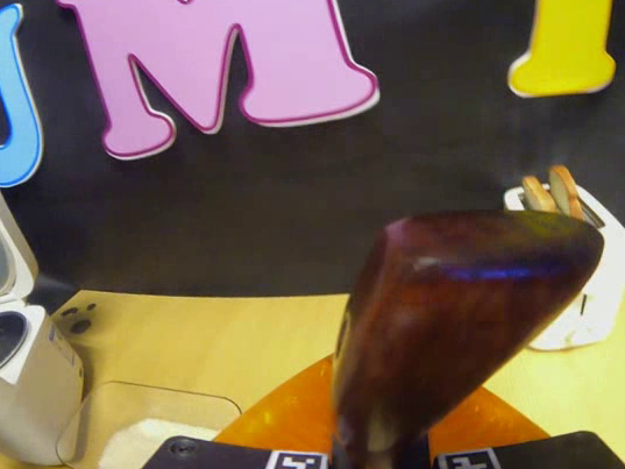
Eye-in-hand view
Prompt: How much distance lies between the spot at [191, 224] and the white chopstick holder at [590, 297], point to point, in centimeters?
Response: 53.5 centimetres

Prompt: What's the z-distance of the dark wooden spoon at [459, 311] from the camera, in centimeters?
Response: 4.7 centimetres

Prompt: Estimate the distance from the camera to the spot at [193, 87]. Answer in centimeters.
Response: 38.2 centimetres

